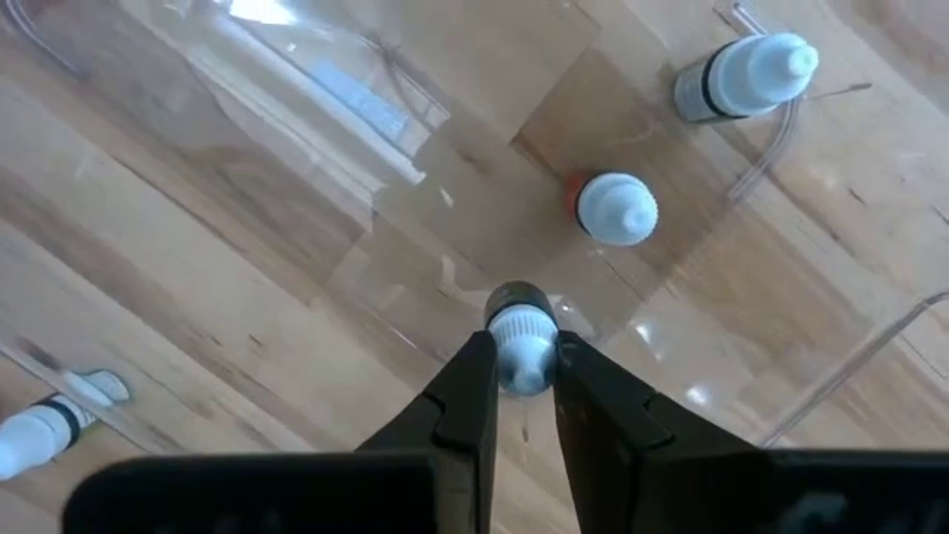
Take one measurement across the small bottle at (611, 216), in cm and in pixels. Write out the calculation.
True size ≈ 1.9 cm
Edges: (611, 172), (611, 244)
Size in the image = 244 - 172 = 72 px
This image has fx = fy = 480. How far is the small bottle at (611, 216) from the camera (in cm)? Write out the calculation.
Distance = focal length × true size / size in the image = 480 × 1.9 / 72 = 12.7 cm
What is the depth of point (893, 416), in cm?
16.9
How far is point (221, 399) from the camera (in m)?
0.180
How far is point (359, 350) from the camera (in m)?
0.173
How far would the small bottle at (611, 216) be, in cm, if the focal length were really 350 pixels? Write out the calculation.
Distance = focal length × true size / size in the image = 350 × 1.9 / 72 = 9.2 cm
